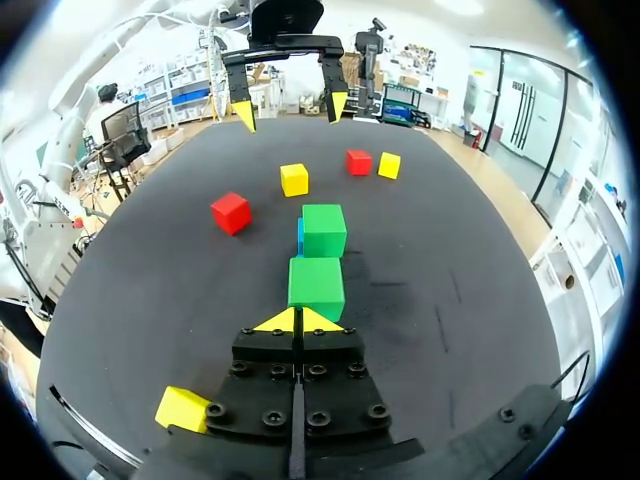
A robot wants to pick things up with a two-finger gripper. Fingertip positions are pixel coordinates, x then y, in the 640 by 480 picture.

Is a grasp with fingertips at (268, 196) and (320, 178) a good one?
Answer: Yes

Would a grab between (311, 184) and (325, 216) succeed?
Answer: No

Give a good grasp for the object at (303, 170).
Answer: [[274, 188], [313, 181]]

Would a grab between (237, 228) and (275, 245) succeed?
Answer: No

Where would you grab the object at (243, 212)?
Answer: [[213, 240], [260, 205]]

